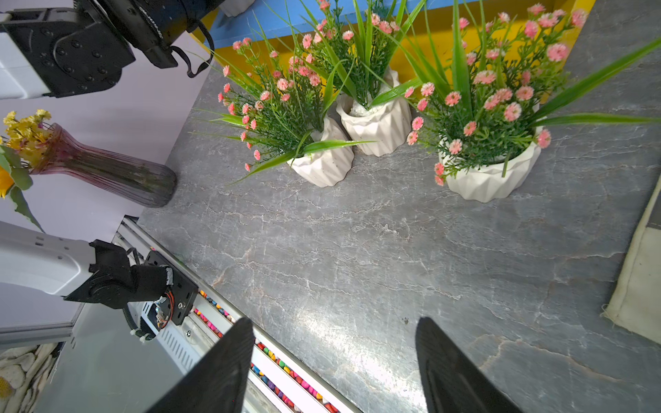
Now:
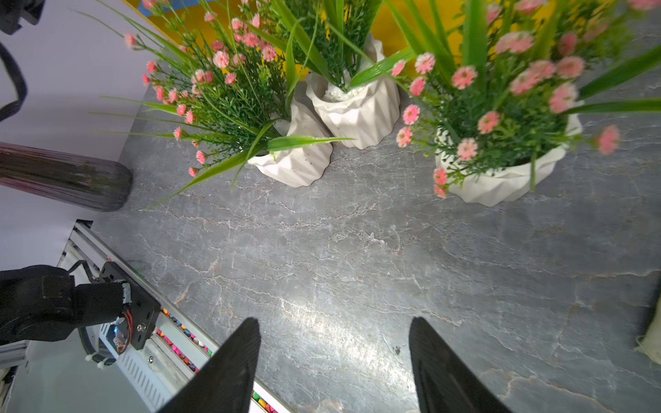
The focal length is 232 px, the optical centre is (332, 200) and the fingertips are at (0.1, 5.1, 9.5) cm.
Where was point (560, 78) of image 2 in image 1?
[519, 100]
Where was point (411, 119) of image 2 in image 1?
[417, 126]
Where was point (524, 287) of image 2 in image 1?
[512, 267]
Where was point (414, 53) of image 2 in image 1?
[421, 82]
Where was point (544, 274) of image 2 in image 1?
[528, 256]
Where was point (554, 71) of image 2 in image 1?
[512, 95]
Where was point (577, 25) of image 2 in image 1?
[534, 66]
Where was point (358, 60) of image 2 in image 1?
[379, 85]
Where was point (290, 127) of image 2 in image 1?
[323, 135]
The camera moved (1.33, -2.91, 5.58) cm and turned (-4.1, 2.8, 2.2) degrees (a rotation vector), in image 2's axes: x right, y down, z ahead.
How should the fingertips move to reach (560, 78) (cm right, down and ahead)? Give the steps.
Same point in image 1: (519, 100)
Lens distortion: small
Without the rotation = (519, 100) rotated by (4.1, -2.8, -2.2) degrees = (503, 77)
Parallax in x = 503 - 560 = -57 px
Pixels from centre = 503 - 332 = 171 px
Depth = (focal length × move right - pixels from centre × move ahead) / parallax = (232 × 1.33 - 171 × 5.58) / (-57) = (308.56 - 954.18) / (-57) = -645.62 / (-57) = 11.3 cm
Right of the camera ≈ 11.2 cm
Down from the camera ≈ -5.5 cm
From the fingertips = (right, down, depth) - fingertips = (11.2, -5.5, 11.3) - (0.1, 5.1, 9.5) = (11.1, -10.6, 1.8) cm
Between the fingers? no
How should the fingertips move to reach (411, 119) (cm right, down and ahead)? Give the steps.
Same point in image 1: (417, 126)
Lens distortion: small, but non-square pixels can throw off triangulation
Depth by eye ≈ 13.2 cm
Right of the camera ≈ 4.5 cm
Down from the camera ≈ -4.3 cm
From the fingertips = (right, down, depth) - fingertips = (4.5, -4.3, 13.2) - (0.1, 5.1, 9.5) = (4.4, -9.4, 3.7) cm
Between the fingers? no
